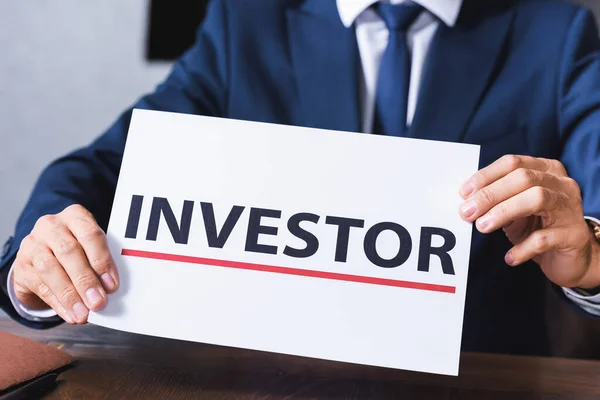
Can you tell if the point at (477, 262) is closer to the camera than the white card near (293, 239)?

no

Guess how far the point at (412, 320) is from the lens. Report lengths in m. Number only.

0.791

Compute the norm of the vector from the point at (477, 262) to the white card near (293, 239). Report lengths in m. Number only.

0.360

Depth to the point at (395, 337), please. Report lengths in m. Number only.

0.790

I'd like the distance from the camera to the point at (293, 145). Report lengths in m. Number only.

0.829

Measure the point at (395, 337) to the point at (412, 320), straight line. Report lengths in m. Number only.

0.019

